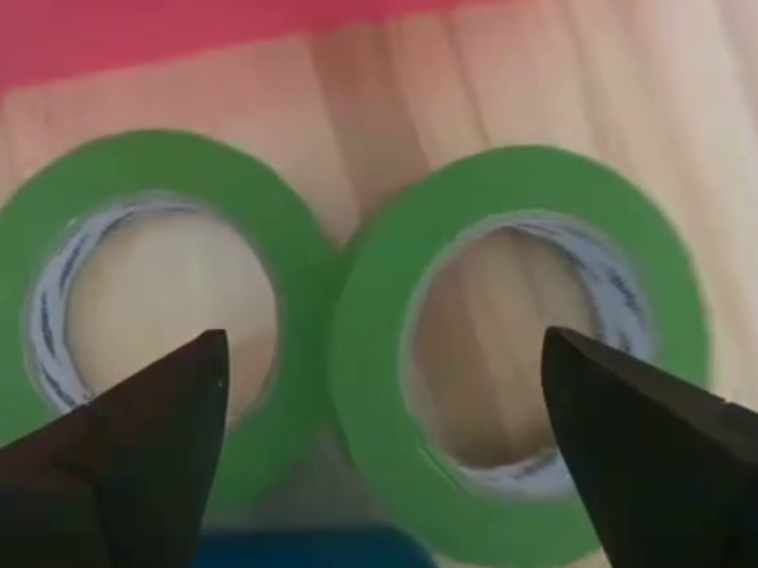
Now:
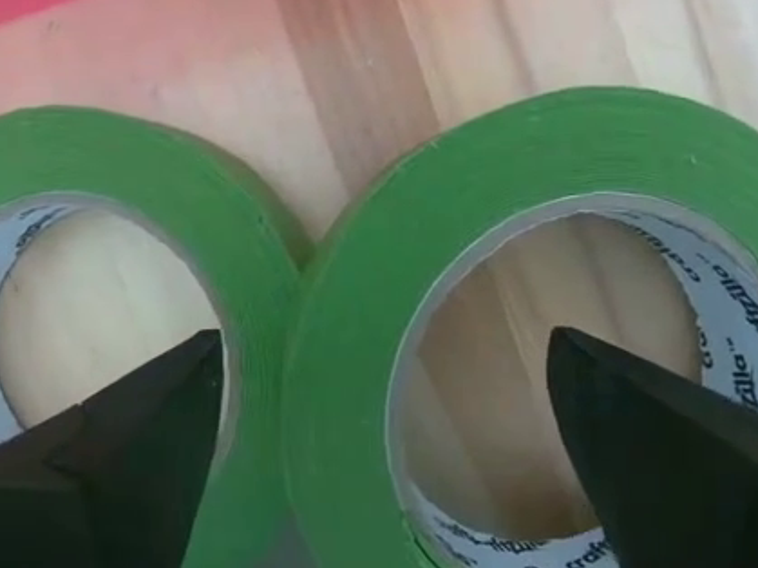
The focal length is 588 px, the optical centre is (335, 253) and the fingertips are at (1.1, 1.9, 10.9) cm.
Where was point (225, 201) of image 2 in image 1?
[285, 204]
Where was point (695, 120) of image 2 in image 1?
[592, 169]
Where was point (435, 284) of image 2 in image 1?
[431, 266]
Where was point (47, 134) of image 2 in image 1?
[152, 149]
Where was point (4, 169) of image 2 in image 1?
[118, 172]
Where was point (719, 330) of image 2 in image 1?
[611, 317]
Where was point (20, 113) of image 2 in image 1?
[131, 133]
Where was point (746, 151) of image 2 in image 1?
[622, 191]
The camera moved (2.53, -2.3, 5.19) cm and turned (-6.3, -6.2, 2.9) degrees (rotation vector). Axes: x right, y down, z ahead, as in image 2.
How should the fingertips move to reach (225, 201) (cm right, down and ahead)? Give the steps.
Match in image 1: (285, 204)
Lens distortion: small
Corrected for the turn = (285, 204) rotated by (6.3, 6.2, -2.9) degrees = (344, 139)
Shift in x = 344 - 225 = 119 px
Pixels from centre = 344 - 335 = 9 px
Depth = (focal length * move right - pixels from centre * move ahead) / shift = (588 * 2.53 - 9 * 5.19) / 119 = (1487.64 - 46.71) / 119 = 1440.93 / 119 = 12.1 cm
Right of the camera = (x - centre x) * depth / focal length = (225 - 335) * 12.1 / 588 = -2.3 cm
Down from the camera = (y - centre y) * depth / focal length = (201 - 253) * 12.1 / 588 = -1.1 cm
From the fingertips = (right, down, depth) - fingertips = (-2.3, -1.1, 12.1) - (1.1, 1.9, 10.9) = (-3.4, -3.0, 1.2) cm
Between the fingers? no
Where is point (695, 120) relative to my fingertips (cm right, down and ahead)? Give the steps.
Match in image 1: (592, 169)
Lens distortion: small
Corrected for the turn = (592, 169) rotated by (6.3, 6.2, -2.9) degrees = (673, 79)
Shift in y = 79 - 120 = -41 px
Pixels from centre = 79 - 253 = -174 px
Depth = (focal length * move down - pixels from centre * move ahead) / shift = (588 * (-2.3) - (-174) * 5.19) / (-41) = (-1352.4 - (-903.06)) / (-41) = -449.34 / (-41) = 11.0 cm
Right of the camera = (x - centre x) * depth / focal length = (695 - 335) * 11.0 / 588 = 6.7 cm
Down from the camera = (y - centre y) * depth / focal length = (120 - 253) * 11.0 / 588 = -2.5 cm
From the fingertips = (right, down, depth) - fingertips = (6.7, -2.5, 11.0) - (1.1, 1.9, 10.9) = (5.6, -4.4, 0.1) cm
Between the fingers? no
